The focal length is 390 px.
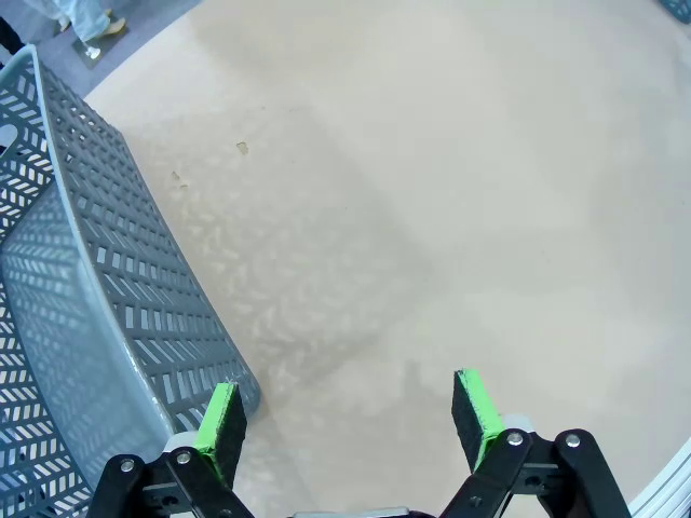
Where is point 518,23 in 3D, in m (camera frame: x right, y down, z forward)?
(0.151, -0.205, 0.271)

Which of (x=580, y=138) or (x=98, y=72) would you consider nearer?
(x=580, y=138)

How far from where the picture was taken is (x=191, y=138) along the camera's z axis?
0.949 ft

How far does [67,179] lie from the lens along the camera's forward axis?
0.159m

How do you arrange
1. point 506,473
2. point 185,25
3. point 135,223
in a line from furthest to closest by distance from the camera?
point 185,25 > point 135,223 > point 506,473

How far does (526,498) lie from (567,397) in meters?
0.076

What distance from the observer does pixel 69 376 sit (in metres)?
0.268

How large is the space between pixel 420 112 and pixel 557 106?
11.1 cm

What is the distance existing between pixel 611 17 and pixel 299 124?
0.325 metres

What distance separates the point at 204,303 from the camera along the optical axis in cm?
25.8

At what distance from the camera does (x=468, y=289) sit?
9.59 inches

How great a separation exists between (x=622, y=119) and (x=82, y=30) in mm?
2069

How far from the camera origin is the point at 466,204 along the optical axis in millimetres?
253

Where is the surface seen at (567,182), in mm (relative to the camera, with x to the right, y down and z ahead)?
(160, -55, 246)

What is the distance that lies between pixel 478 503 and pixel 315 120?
0.265 metres

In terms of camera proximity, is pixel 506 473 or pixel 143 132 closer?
pixel 506 473

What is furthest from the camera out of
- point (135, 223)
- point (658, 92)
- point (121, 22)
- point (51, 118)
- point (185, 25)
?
point (121, 22)

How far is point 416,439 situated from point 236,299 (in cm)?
15.3

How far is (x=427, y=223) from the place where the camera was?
254mm

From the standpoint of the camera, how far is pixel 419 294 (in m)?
0.247

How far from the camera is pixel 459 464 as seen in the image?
22.5 cm

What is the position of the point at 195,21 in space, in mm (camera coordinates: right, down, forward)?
(-146, -235, 315)

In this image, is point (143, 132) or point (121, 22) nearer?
point (143, 132)
